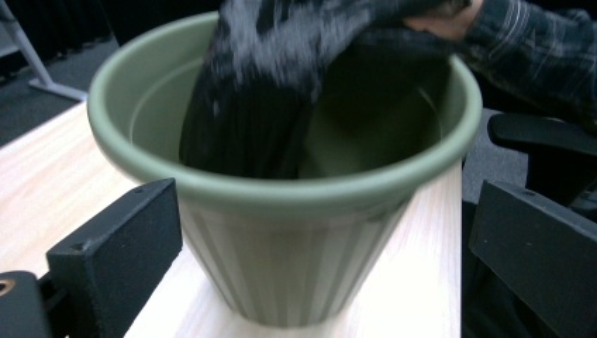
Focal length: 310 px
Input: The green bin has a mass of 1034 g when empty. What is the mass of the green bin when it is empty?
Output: The green bin has a mass of 1034 g when empty.
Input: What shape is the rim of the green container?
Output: Round
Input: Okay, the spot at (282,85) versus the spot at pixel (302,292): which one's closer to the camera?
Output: spot at (282,85)
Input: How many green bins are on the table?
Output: There is one green bin on the table.
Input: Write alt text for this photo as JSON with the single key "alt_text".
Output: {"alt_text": "A person's arm in a plaid sleeve reaches over a green ribbed bin on a light wooden table, with dark fabric-like material hanging into the bin."}
